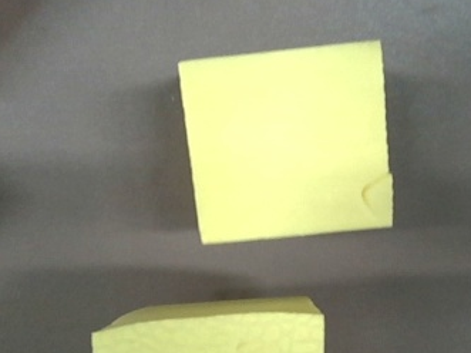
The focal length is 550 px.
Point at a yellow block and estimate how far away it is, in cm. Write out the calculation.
Location: (285, 125)
Edge pixels: (190, 152), (385, 133)
Apparent span = √((385 - 190)² + (152 - 133)²) = 196 px
Actual span ≈ 6.3 cm
Distance = focal length · actual span / apparent span = 550 · 6.3 / 196 = 17.7 cm
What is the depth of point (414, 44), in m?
0.229
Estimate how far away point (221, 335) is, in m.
0.135
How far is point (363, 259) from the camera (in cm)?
24.7
